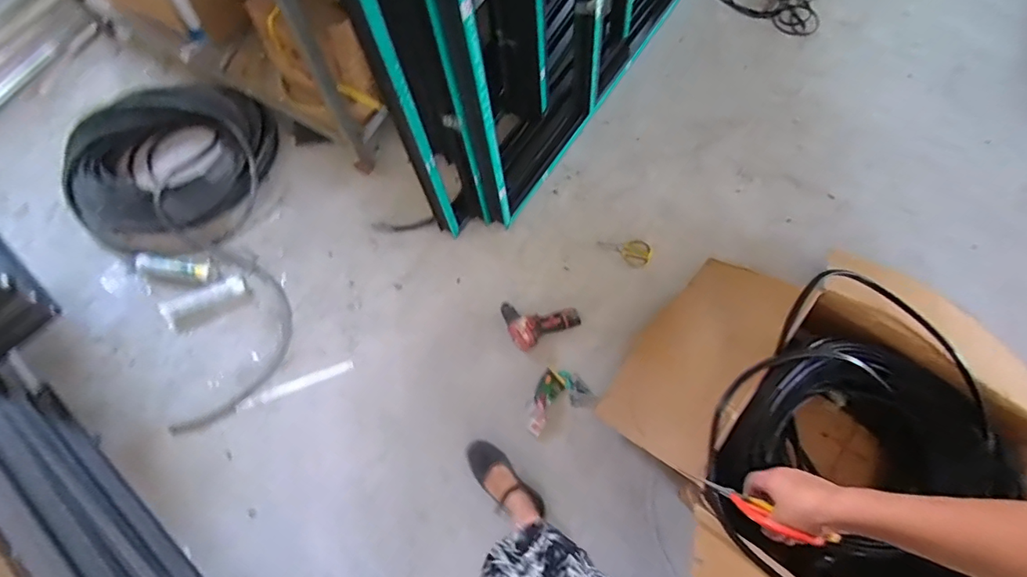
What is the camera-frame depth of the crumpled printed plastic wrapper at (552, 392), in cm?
137.7
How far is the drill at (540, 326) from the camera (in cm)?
144.2
